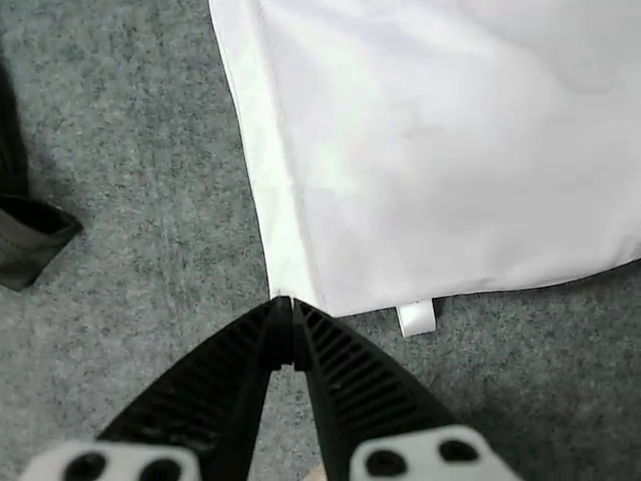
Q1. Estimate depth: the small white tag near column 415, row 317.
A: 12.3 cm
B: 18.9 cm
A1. B: 18.9 cm

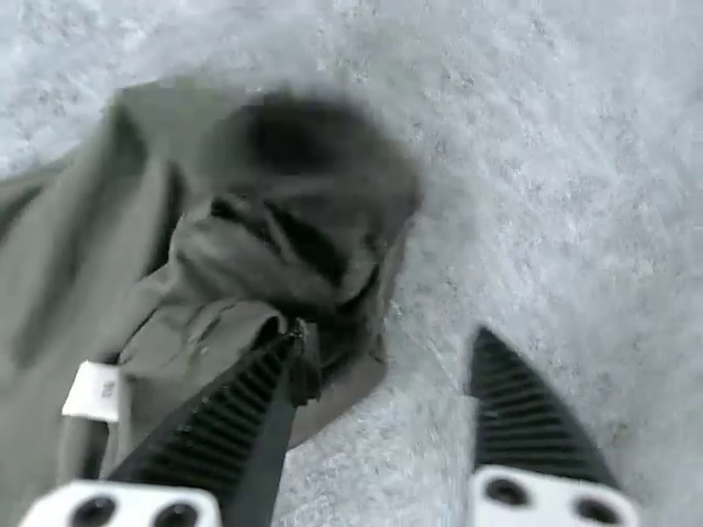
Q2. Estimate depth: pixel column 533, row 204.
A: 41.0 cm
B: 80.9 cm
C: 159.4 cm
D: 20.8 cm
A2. D: 20.8 cm

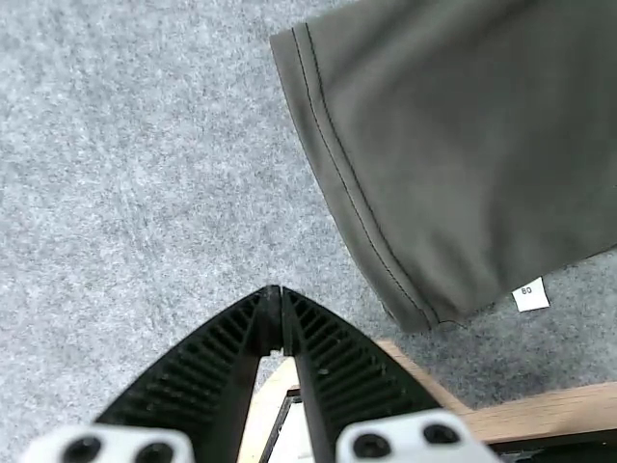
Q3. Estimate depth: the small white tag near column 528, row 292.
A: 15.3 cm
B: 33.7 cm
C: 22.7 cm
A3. C: 22.7 cm

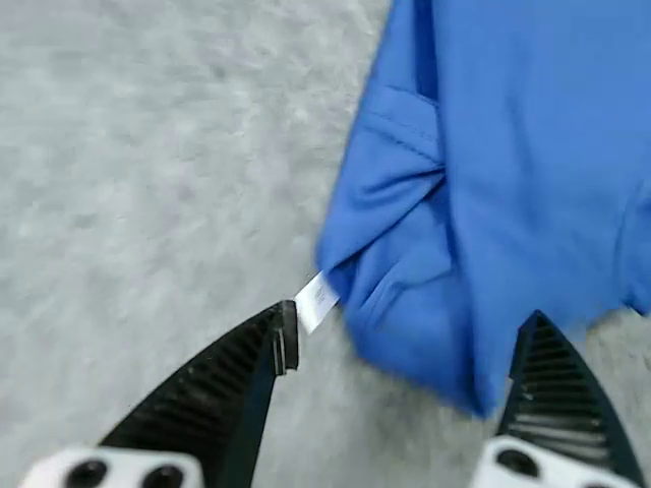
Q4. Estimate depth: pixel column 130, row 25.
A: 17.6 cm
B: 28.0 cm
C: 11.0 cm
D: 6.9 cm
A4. A: 17.6 cm

